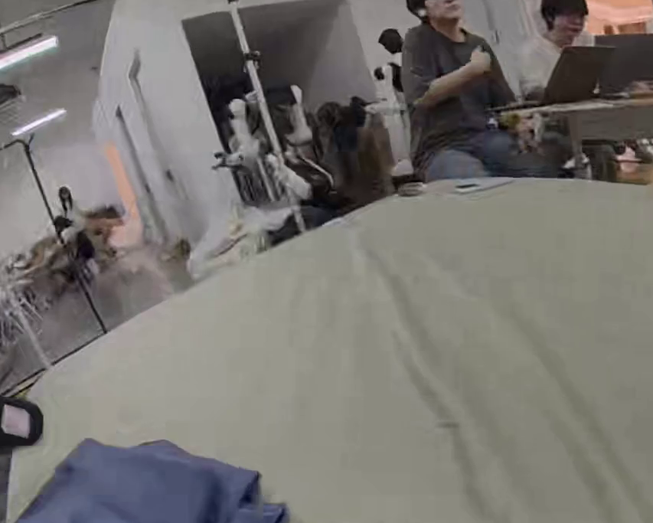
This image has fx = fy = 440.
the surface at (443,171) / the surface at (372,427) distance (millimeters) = 1448
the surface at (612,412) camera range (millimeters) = 231
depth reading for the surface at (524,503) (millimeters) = 194
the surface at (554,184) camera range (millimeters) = 882
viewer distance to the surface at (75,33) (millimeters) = 4454
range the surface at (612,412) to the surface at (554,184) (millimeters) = 773
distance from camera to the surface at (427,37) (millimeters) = 1578
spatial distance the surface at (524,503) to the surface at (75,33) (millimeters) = 6149
